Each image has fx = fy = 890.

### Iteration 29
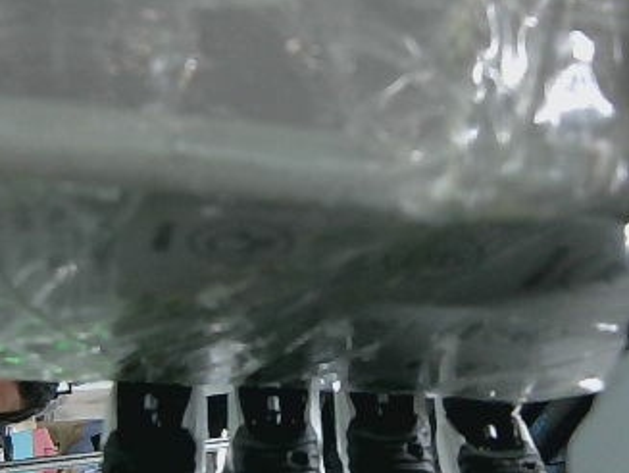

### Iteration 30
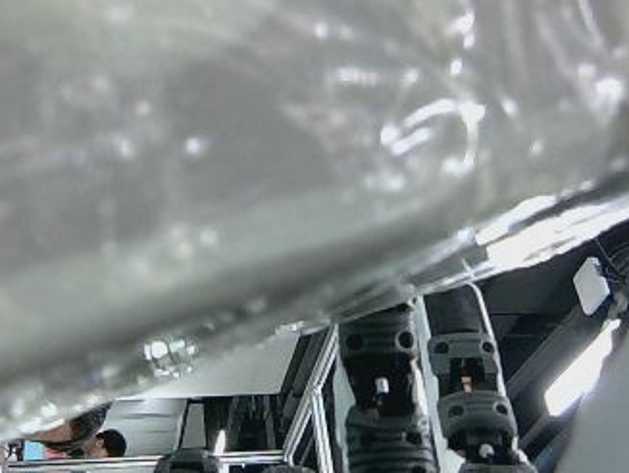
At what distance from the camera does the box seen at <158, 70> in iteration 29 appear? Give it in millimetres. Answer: About 96 millimeters.
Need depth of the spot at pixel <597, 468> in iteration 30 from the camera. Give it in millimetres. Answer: That's 82 millimeters.
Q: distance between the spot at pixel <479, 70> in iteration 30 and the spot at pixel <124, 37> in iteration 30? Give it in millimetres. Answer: About 44 millimeters.
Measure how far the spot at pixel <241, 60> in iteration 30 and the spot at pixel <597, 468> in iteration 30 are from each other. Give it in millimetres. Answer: They're about 61 millimeters apart.
